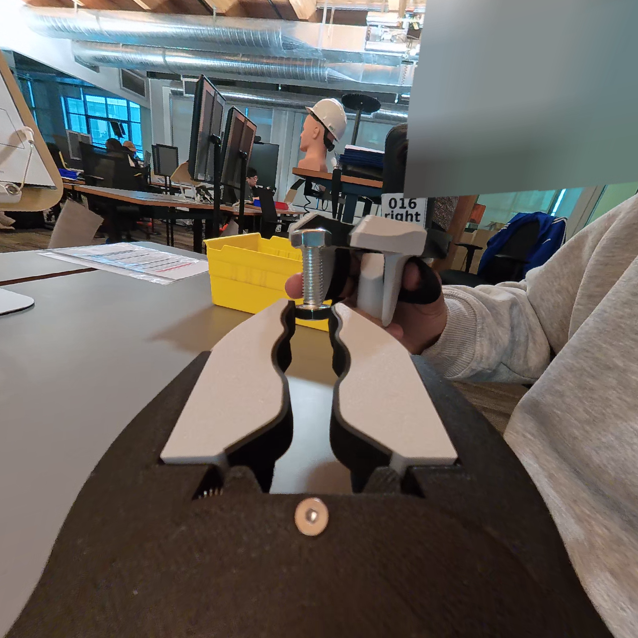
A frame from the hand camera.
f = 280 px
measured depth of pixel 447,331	0.271 meters.
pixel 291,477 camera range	0.198 meters.
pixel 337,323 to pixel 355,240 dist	0.039 meters.
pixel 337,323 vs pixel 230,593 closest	Pixel 230,593.
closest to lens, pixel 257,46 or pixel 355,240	Pixel 355,240.
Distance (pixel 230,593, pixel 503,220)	6.155 meters.
